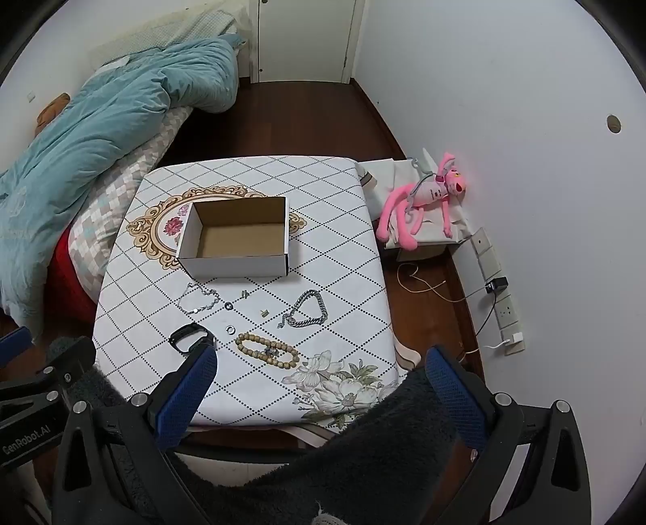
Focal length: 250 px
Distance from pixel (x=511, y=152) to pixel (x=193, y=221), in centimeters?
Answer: ~86.2 cm
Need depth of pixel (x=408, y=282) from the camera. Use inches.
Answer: ~37.7 in
